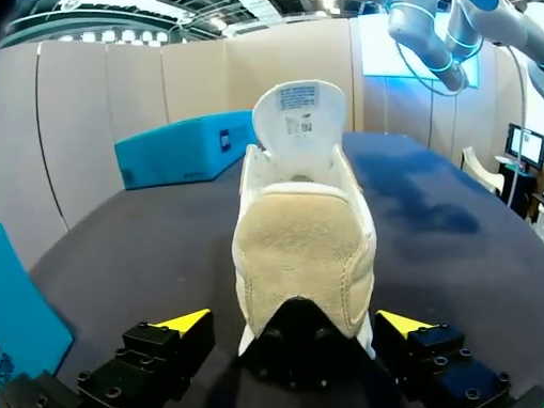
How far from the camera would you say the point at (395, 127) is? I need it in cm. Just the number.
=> 192.6
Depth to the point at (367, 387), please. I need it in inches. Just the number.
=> 3.9
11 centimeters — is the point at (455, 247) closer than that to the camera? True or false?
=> False
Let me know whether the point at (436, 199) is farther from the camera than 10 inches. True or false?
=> True
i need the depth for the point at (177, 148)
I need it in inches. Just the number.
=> 18.5
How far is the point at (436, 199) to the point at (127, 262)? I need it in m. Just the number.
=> 0.490
